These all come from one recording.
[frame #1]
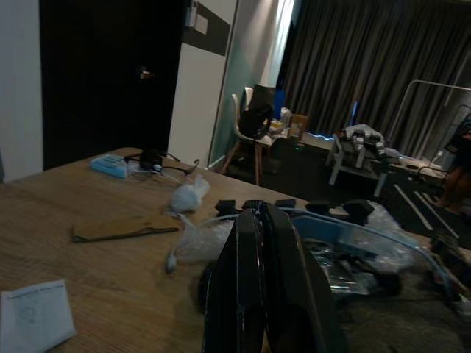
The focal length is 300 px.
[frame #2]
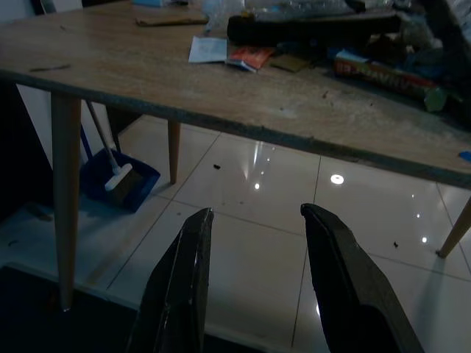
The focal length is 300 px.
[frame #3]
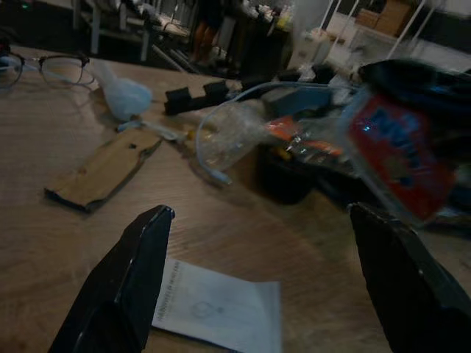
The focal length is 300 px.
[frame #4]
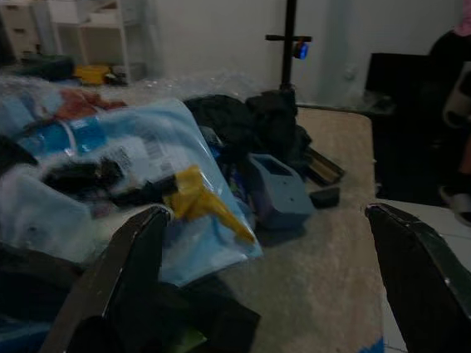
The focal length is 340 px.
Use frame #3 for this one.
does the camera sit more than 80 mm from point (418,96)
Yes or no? Yes.
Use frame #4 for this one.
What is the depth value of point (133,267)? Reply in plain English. The camera is 80 mm from point (133,267).
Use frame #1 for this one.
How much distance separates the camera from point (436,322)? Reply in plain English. The depth is 286 mm.
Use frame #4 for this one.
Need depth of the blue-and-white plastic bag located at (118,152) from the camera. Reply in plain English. Close to 245 mm.
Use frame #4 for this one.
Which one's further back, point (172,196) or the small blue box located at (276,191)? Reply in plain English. I think the small blue box located at (276,191).
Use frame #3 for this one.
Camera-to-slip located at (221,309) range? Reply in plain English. Depth: 195 mm.
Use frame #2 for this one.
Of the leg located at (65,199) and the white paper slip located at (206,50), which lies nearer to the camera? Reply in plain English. the white paper slip
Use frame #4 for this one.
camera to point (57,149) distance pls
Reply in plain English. Looks like 250 mm.
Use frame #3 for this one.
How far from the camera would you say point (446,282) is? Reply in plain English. Its depth is about 68 mm.
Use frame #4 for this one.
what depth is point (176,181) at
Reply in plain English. Close to 218 mm.
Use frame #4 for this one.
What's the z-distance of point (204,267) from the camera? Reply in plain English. Point (204,267) sits about 210 mm away.
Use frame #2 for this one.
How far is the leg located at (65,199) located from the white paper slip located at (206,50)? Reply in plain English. They're about 441 mm apart.
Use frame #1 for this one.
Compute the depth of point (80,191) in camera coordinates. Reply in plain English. Approximately 525 mm.
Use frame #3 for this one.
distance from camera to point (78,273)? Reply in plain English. 184 mm or so.
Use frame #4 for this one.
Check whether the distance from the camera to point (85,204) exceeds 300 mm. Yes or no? No.
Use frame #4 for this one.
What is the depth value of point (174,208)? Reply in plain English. About 210 mm from the camera.
